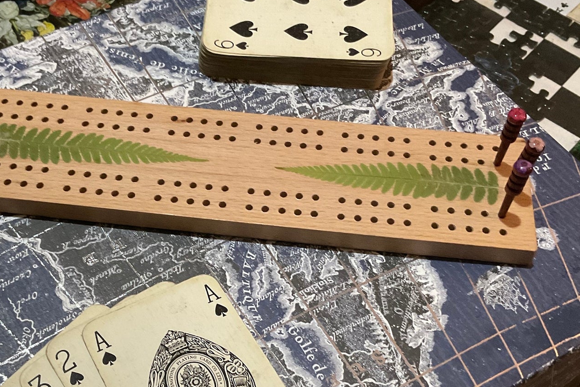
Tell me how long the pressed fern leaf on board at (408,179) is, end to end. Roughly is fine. Somewhere around 10 cm.
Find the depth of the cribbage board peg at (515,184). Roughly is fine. It's 39 cm away.
